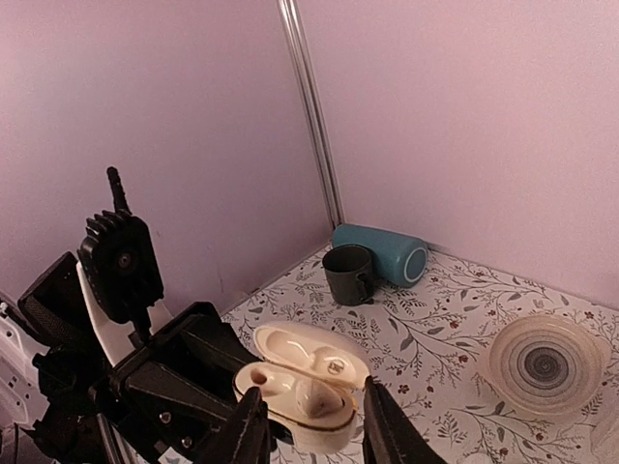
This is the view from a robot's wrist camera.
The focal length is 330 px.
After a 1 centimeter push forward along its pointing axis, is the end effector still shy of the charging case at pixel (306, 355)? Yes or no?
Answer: Yes
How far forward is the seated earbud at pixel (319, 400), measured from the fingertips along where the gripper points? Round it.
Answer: 1 centimeter in the pointing direction.
